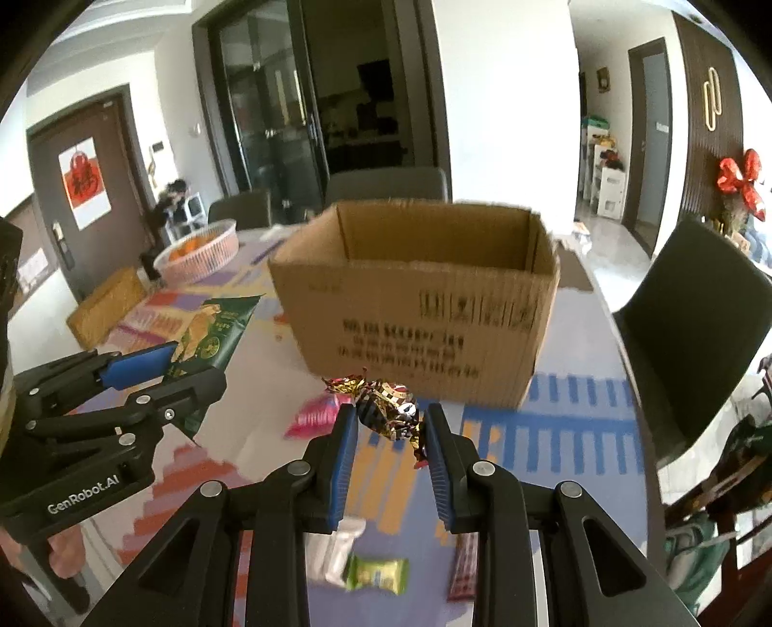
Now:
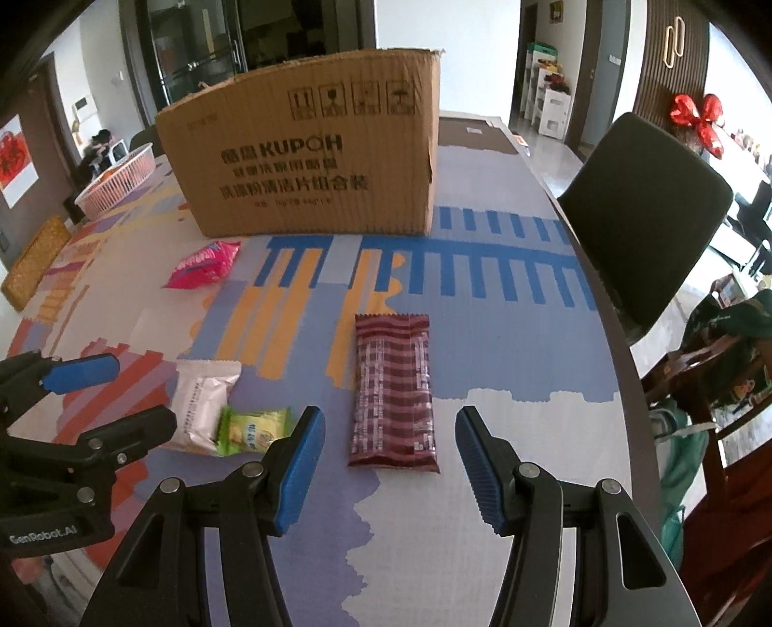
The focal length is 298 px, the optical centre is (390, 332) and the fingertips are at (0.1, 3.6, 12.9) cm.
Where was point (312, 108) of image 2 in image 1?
[441, 310]
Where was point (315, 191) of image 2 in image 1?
[431, 372]
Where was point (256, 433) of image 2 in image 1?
[381, 578]
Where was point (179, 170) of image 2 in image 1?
[292, 317]
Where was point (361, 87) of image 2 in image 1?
[490, 302]
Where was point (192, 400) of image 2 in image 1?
[327, 550]
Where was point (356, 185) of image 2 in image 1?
[468, 375]
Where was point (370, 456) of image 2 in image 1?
[464, 594]
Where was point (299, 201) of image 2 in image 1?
[413, 375]
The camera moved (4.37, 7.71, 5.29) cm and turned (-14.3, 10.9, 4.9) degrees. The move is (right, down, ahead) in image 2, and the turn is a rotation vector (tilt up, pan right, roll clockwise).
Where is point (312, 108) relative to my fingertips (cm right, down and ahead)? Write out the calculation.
Match in image 1: (441, 310)
Lens distortion: too large to triangulate
Estimated depth ≈ 14.8 cm
Right of the camera ≈ -5.1 cm
Down from the camera ≈ -14.5 cm
Offset = (right, down, depth) - fingertips = (-5.1, -14.5, 14.8) - (0.1, 3.6, 12.9) = (-5.2, -18.1, 1.9) cm
Between the fingers? no
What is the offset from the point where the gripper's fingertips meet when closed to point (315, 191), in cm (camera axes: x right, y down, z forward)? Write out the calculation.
Match in image 1: (431, 372)
Lens distortion: too large to triangulate
Estimated depth ≈ 20.8 cm
Right of the camera ≈ -5.8 cm
Down from the camera ≈ -11.0 cm
Offset = (right, down, depth) - fingertips = (-5.8, -11.0, 20.8) - (0.1, 3.6, 12.9) = (-5.9, -14.6, 7.9) cm
Between the fingers? no
